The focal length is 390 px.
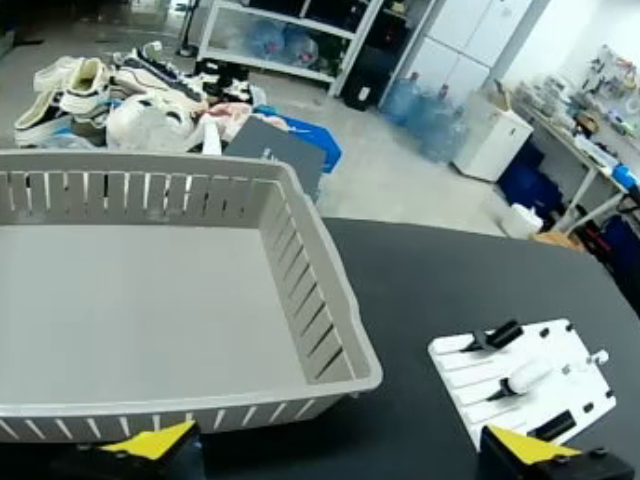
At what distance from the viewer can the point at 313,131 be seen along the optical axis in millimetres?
1473

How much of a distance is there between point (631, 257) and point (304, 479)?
8.678 feet

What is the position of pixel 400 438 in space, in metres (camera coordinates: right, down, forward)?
(0.066, 0.162, 0.289)

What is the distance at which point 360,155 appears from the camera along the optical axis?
2510 mm

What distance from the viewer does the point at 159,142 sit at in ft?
2.519

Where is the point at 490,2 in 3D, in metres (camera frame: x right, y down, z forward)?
(1.407, -2.110, 2.725)

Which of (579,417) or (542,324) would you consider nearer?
(579,417)

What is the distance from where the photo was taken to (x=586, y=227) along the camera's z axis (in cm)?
248.4

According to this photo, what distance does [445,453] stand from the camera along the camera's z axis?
28.9 centimetres

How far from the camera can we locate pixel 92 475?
0.065 m

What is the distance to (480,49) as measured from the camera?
3.053 meters

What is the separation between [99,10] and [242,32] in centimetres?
186.6

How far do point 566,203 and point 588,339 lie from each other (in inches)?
111.70

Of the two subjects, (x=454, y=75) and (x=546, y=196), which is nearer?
(x=546, y=196)

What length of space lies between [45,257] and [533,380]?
479 mm

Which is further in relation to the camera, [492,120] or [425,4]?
[425,4]

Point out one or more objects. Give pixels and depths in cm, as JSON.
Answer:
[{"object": "box", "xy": [123, 300], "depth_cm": 29.9}, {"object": "board", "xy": [551, 345], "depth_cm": 44.5}]

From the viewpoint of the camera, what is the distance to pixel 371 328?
37.2cm
